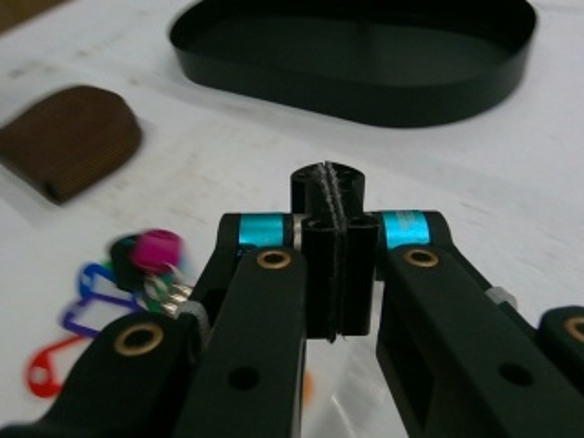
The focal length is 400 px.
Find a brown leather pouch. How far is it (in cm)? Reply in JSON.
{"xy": [73, 137], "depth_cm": 25.9}
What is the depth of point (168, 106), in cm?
31.7
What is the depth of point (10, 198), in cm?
27.3
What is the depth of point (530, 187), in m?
0.200
